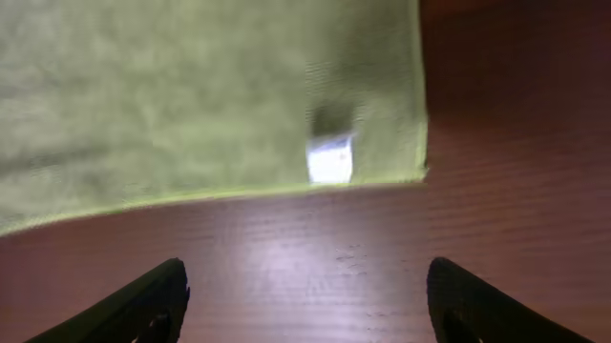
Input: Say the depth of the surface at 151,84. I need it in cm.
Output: 17 cm
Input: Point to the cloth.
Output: 191,95
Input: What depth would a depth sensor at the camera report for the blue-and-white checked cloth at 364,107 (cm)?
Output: This photo doesn't show any blue-and-white checked cloth.
